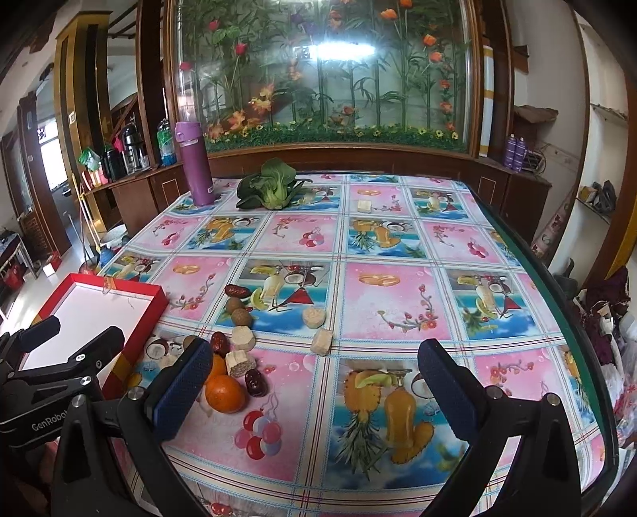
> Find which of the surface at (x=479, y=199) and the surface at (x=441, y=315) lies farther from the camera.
the surface at (x=479, y=199)
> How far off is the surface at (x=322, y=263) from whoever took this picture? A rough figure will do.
14 in
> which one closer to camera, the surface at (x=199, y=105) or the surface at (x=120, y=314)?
the surface at (x=120, y=314)
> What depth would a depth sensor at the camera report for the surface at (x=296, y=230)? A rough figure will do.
17 in
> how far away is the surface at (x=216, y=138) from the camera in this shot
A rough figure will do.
49 in
